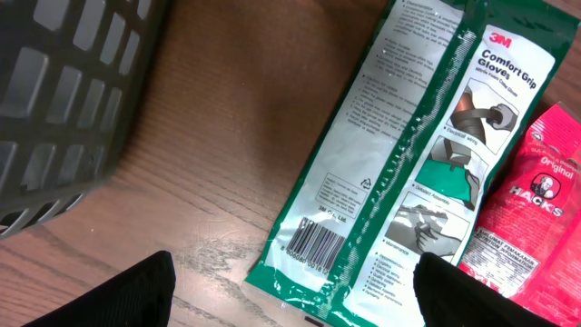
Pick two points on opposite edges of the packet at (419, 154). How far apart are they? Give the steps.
Actual size ≈ 12.7 cm
Edge pixels: (335, 111), (486, 189)
Apparent size = √((486 − 335)² + (189 − 111)²) = 170 px
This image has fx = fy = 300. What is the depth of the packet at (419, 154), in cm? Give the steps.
Depth = focal length × actual size / apparent size = 300 × 12.7 / 170 = 22.4 cm
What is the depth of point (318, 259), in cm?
22.0
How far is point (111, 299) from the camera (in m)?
0.066
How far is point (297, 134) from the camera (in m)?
0.233
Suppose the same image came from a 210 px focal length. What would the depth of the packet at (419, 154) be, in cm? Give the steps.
Depth = focal length × actual size / apparent size = 210 × 12.7 / 170 = 15.7 cm
